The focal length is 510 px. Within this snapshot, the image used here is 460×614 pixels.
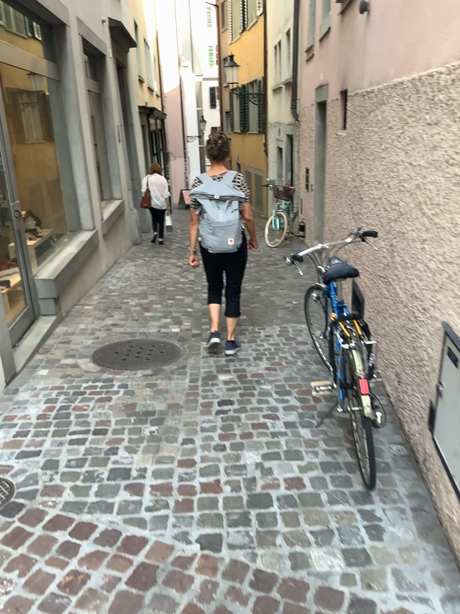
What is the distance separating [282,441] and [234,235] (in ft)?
5.04

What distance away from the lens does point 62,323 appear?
454cm

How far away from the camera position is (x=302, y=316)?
460 centimetres

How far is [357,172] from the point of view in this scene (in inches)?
158

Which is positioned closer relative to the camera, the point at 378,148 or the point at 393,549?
the point at 393,549

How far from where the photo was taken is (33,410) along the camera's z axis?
294cm

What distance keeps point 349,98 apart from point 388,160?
1.48 metres

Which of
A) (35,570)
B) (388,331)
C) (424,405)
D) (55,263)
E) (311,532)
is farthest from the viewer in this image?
(55,263)

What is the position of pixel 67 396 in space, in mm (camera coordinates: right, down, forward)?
(-986, 581, 3119)

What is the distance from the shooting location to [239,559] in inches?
72.7

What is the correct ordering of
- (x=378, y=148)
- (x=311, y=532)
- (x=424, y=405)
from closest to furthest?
1. (x=311, y=532)
2. (x=424, y=405)
3. (x=378, y=148)

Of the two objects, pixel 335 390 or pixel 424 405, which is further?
pixel 335 390

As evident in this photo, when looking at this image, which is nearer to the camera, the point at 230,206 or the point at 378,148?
the point at 378,148

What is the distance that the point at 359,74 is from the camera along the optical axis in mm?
3805

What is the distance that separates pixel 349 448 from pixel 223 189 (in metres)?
1.87

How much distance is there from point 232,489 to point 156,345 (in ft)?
6.35

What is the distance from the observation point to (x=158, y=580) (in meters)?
1.76

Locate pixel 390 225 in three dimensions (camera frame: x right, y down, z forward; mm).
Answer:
(920, -425, 2916)

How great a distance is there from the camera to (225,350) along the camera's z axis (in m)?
3.88

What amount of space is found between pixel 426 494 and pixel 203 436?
43.0 inches

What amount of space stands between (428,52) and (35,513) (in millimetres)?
2489

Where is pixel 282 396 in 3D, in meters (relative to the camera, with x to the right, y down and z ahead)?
(0.33, 0.58, 3.13)

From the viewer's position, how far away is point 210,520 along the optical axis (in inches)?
80.2
